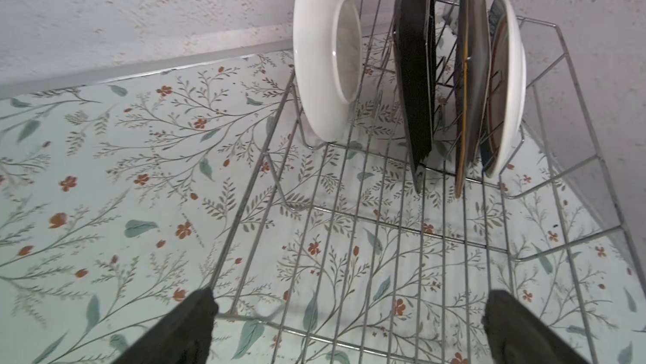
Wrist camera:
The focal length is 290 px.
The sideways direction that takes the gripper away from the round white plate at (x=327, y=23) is right.
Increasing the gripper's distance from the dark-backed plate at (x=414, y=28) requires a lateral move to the left.
